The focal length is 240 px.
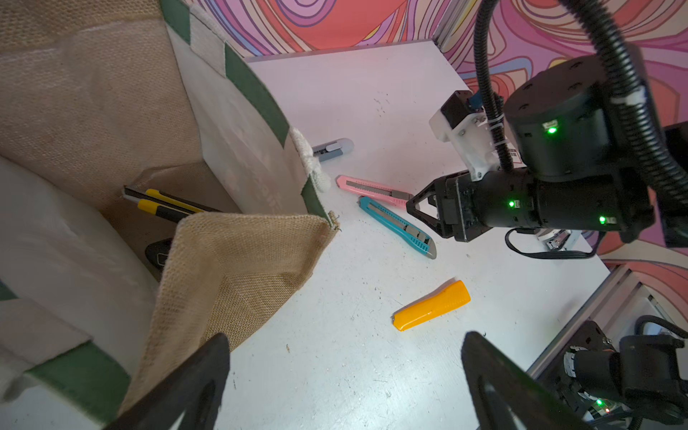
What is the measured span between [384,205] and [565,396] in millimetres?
400

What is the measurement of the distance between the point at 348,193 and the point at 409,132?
21.3 centimetres

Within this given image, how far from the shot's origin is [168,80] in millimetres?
248

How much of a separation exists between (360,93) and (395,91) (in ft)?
0.309

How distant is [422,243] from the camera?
0.409 meters

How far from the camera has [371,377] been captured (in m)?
0.326

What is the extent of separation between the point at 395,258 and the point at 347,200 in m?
0.123

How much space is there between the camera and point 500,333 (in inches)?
15.71

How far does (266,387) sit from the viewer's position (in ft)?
0.962

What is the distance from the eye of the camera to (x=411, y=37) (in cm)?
70.4

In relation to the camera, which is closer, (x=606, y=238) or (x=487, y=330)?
(x=487, y=330)

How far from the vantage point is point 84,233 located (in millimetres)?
226

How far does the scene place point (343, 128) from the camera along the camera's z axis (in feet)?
1.573

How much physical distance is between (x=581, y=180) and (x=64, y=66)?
40.6cm

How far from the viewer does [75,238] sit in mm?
206

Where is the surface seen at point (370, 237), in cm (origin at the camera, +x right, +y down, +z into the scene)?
(4.2, 4.1, 40.6)

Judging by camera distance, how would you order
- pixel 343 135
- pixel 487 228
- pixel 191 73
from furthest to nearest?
pixel 343 135
pixel 487 228
pixel 191 73

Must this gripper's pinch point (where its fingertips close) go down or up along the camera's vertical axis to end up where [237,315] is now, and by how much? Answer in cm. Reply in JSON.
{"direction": "down", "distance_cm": 6.7}

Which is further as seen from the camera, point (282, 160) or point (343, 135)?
point (343, 135)

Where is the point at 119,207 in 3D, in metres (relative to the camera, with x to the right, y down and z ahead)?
(-0.290, -0.005, 0.308)

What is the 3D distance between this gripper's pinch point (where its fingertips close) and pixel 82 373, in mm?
119

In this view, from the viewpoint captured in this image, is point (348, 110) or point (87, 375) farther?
point (348, 110)

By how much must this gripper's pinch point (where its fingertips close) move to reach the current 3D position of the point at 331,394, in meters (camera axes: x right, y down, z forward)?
(-0.018, 0.169, 0.212)

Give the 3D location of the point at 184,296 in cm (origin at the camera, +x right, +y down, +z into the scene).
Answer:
(-9.2, 4.6, 13.8)

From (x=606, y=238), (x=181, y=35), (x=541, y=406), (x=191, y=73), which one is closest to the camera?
(x=541, y=406)

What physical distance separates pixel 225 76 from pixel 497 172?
273mm

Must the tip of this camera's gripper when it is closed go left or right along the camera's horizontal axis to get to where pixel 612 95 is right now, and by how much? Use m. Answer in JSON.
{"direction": "right", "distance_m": 0.154}
